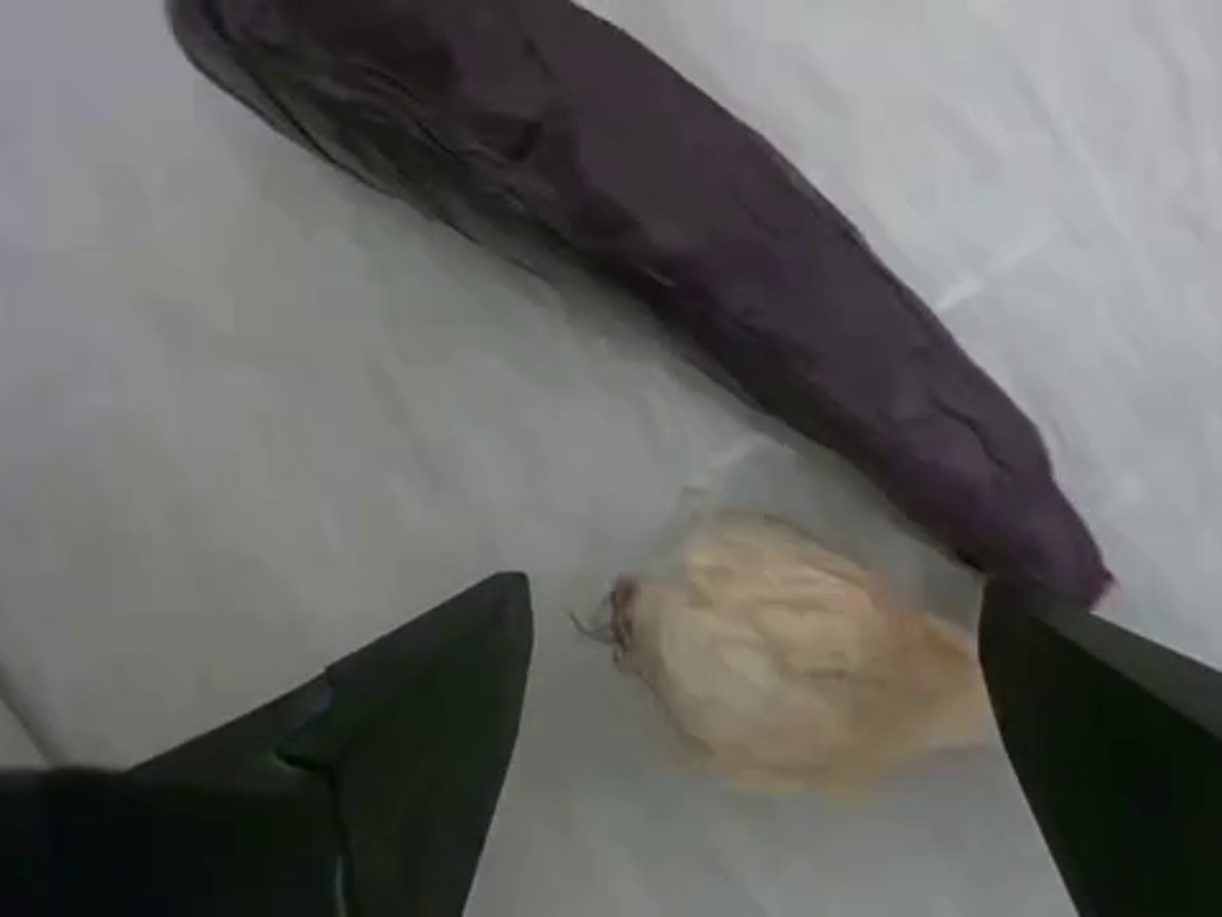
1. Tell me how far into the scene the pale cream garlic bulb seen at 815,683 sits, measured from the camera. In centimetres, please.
I'd estimate 12.3 centimetres.
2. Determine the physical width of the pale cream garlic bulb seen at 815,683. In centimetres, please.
Approximately 5.1 centimetres.
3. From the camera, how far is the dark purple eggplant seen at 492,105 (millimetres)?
Roughly 109 millimetres.
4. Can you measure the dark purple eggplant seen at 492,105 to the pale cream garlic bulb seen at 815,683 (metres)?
Somewhere around 0.093 metres.
